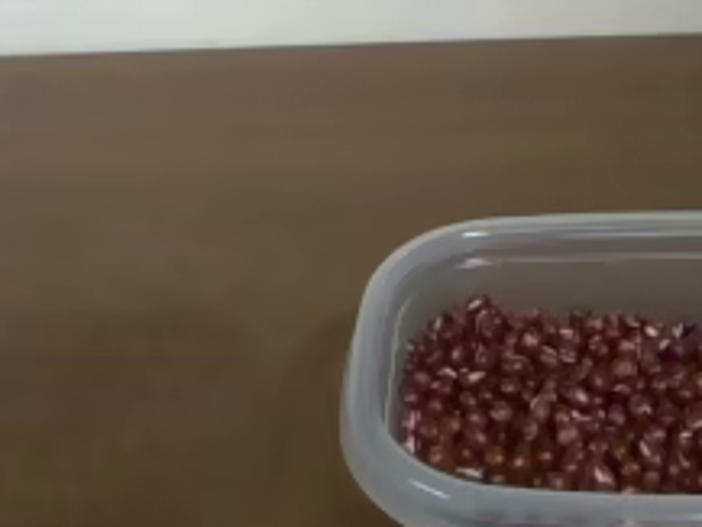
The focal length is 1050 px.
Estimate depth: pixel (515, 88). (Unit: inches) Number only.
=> 21.9
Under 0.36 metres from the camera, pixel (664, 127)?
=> no
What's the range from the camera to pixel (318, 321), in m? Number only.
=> 0.406
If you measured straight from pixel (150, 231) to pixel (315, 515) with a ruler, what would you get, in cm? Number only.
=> 18.5
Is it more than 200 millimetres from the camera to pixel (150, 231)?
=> yes
